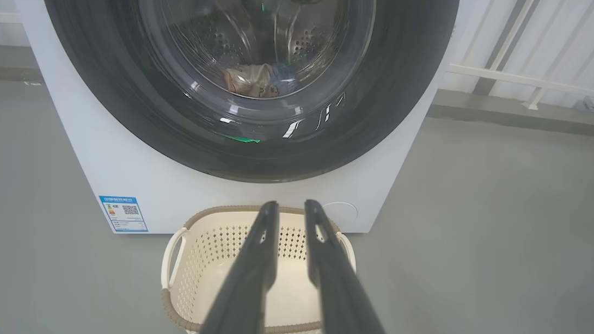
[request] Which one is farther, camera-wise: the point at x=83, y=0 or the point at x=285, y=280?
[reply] point at x=285, y=280
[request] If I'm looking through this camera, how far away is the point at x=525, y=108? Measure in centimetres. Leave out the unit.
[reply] 153.6
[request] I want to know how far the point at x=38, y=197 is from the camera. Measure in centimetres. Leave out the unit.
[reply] 64.6
